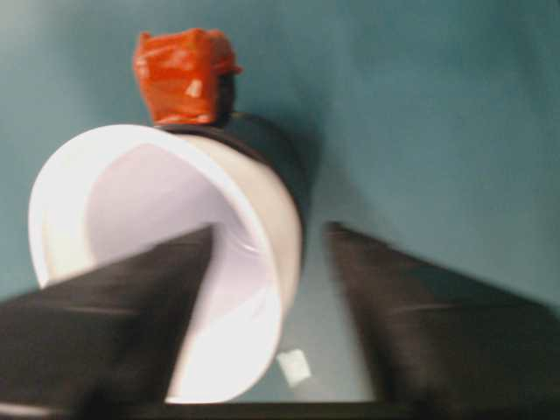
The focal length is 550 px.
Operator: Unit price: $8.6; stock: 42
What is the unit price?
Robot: $8.6
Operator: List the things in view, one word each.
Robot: Cup, wrapper, gripper
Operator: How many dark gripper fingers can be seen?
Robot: Two fingers
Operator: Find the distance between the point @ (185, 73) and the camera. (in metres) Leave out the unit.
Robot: 0.149
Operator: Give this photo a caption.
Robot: A white cup-like object lies beside a crumpled orange-red item on a teal surface.
